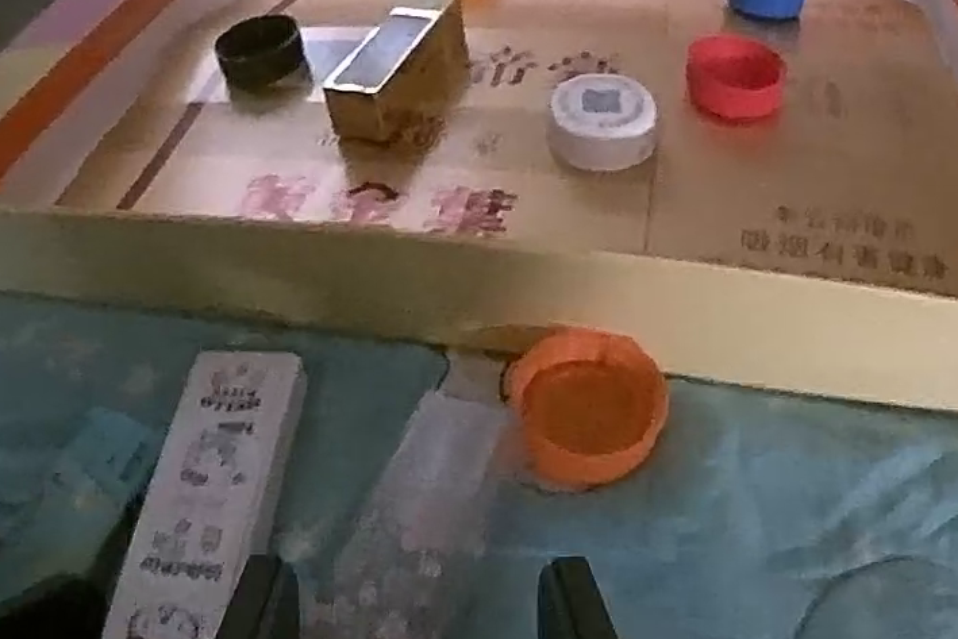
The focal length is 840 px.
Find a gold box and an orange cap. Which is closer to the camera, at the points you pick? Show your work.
Gold box: pixel (399, 72), depth ≈ 22.9 cm
Orange cap: pixel (588, 405), depth ≈ 16.0 cm
Depths: 16.0 < 22.9
Closer to the camera: orange cap
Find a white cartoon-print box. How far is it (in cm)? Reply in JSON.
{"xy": [204, 504], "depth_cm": 15.5}
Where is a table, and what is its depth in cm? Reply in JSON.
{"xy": [911, 588], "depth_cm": 13.2}
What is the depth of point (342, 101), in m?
0.227
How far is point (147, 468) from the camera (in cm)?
16.4
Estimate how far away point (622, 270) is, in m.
0.153
